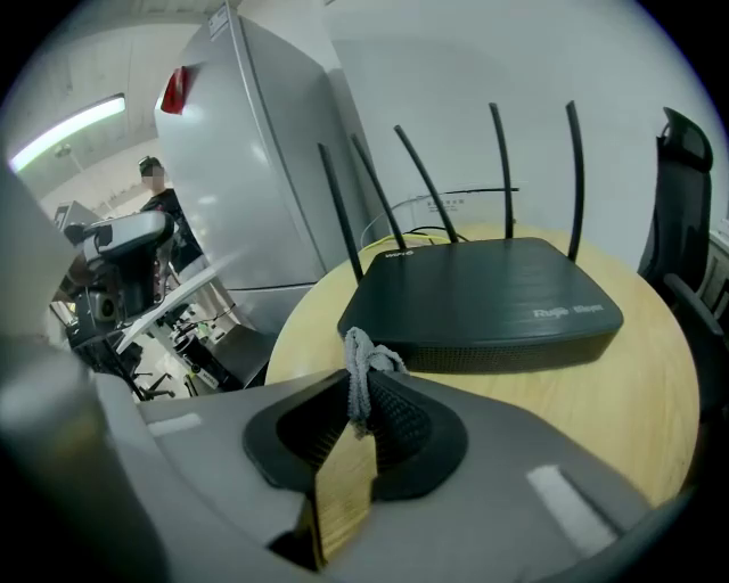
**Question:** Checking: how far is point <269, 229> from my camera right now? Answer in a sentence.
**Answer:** It's 36.2 centimetres away.

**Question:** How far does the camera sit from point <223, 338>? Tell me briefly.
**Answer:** Around 63.7 centimetres.

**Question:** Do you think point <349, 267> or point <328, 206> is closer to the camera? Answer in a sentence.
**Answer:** I'd say point <349, 267>.

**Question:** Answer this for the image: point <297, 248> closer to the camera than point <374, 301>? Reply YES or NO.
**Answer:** NO

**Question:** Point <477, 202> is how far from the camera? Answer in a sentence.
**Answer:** Its depth is about 37.9 centimetres.

